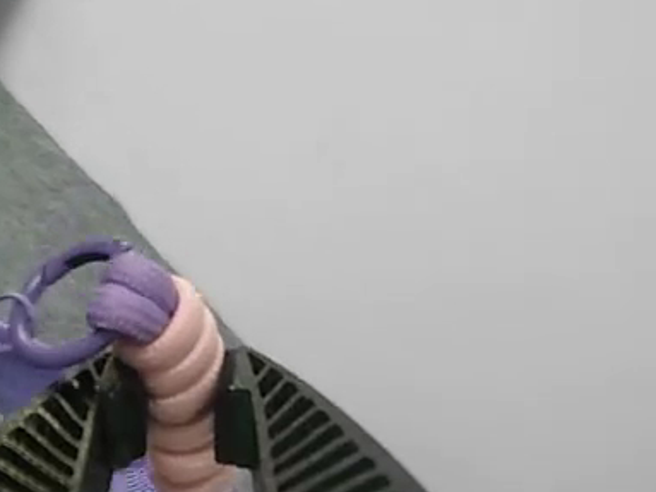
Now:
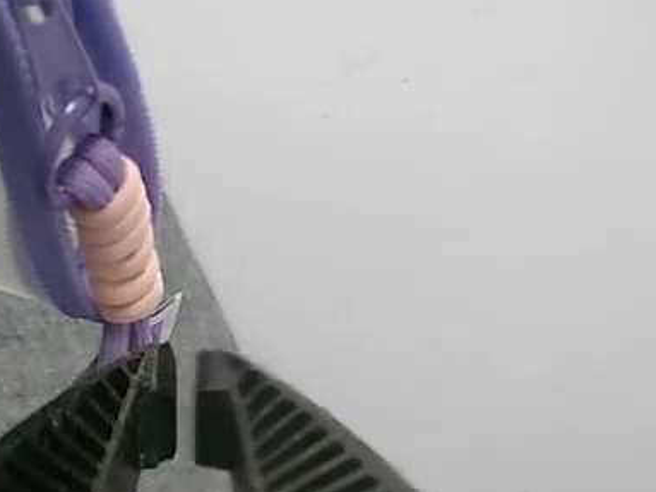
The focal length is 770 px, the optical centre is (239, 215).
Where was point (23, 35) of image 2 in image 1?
moved
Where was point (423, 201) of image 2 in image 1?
[444, 245]
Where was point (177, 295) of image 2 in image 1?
hidden
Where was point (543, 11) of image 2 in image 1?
[483, 32]
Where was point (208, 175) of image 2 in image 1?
[244, 284]
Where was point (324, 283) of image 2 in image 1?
[384, 352]
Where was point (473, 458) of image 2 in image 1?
[592, 481]
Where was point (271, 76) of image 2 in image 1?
[264, 176]
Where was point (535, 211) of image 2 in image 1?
[552, 221]
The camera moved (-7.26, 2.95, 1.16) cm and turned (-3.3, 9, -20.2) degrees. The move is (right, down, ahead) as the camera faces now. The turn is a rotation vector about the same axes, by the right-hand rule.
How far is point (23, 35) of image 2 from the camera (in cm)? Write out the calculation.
Match in image 1: it moved, so can't triangulate
Depth by eye ≈ 11.8 cm
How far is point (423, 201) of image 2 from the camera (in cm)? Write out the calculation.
Match in image 1: (444, 245)
Lens distortion: small
Without the rotation = (444, 245) rotated by (3.3, -9, 20.2) degrees = (306, 247)
Disparity in x = 306 - 423 = -117 px
Pixels from centre = 306 - 239 = 67 px
Depth = (focal length · move right - pixels from centre · move ahead) / disparity = (770 · (-7.26) - 67 · 1.16) / (-117) = (-5590.2 - 77.72) / (-117) = -5667.92 / (-117) = 48.4 cm
